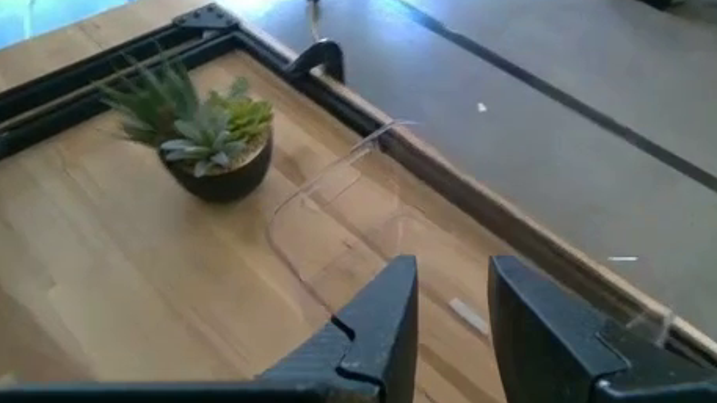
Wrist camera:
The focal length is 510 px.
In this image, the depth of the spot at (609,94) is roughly 2.007 meters.
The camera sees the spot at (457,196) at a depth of 0.504 meters.
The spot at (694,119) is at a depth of 1.911 meters.
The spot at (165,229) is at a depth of 0.489 meters.
